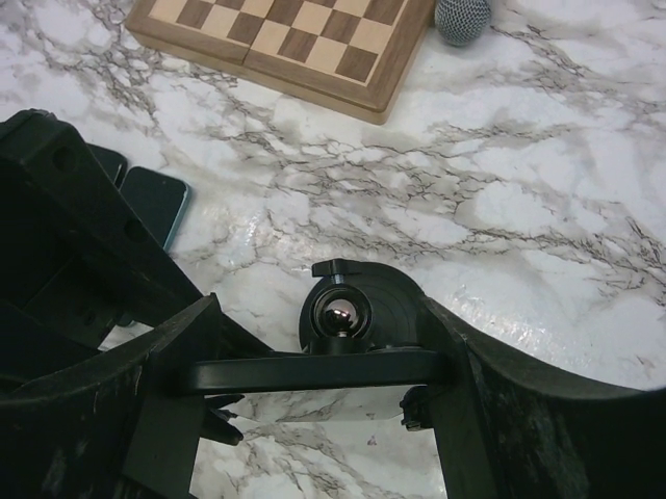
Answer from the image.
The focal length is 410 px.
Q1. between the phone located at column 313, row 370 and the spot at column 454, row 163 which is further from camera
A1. the spot at column 454, row 163

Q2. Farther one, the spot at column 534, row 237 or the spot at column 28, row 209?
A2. the spot at column 534, row 237

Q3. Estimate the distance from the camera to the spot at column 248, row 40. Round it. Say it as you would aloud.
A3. thirty-nine centimetres

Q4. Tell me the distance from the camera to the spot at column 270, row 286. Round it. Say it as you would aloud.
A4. thirty-six centimetres

